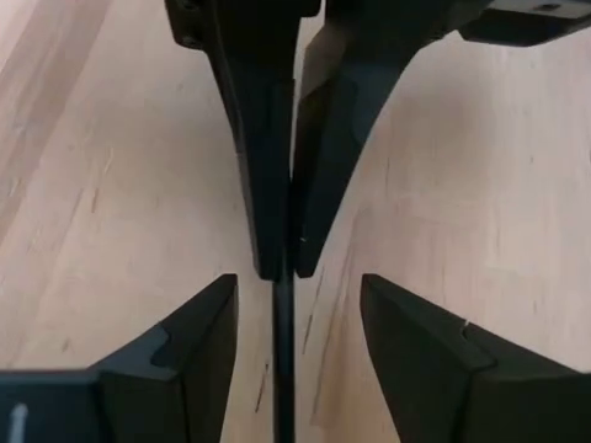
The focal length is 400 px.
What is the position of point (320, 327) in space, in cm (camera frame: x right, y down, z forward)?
(0.8, 3.3, 12.5)

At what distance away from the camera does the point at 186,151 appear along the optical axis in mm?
138

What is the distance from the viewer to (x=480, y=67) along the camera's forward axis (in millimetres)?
169

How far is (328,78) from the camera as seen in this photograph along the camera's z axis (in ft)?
0.324

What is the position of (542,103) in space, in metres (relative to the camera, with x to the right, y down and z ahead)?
(0.099, -0.047, 0.167)

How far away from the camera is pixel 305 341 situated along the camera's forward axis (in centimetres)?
12.3

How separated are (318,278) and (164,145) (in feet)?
0.232

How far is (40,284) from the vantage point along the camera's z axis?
0.117m

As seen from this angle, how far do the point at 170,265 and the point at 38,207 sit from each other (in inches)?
1.90

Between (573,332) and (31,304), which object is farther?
(573,332)

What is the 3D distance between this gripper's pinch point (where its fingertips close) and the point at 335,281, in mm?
24

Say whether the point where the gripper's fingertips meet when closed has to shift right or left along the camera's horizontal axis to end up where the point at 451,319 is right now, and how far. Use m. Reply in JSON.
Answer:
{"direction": "right", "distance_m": 0.028}

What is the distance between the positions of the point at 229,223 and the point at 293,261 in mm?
34

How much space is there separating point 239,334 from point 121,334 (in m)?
0.036

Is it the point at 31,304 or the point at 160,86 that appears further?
the point at 160,86

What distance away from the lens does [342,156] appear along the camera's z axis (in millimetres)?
99

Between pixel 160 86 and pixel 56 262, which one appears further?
pixel 160 86

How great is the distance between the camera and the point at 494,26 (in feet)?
0.461

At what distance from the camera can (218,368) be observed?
0.080m

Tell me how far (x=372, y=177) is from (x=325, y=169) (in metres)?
0.051

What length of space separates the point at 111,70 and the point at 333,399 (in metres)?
0.138

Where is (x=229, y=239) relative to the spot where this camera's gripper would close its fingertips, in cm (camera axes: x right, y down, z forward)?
(-2.4, -1.4, 2.0)

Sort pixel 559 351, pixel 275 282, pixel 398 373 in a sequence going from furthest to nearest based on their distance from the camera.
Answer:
pixel 559 351, pixel 275 282, pixel 398 373

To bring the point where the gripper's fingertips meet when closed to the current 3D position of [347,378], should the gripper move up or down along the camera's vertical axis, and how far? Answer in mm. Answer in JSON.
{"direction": "down", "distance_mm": 27}

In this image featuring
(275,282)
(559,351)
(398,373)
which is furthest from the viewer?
(559,351)

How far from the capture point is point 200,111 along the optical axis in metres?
0.144

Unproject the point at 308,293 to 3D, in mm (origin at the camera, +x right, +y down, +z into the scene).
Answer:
(4, 23, 128)
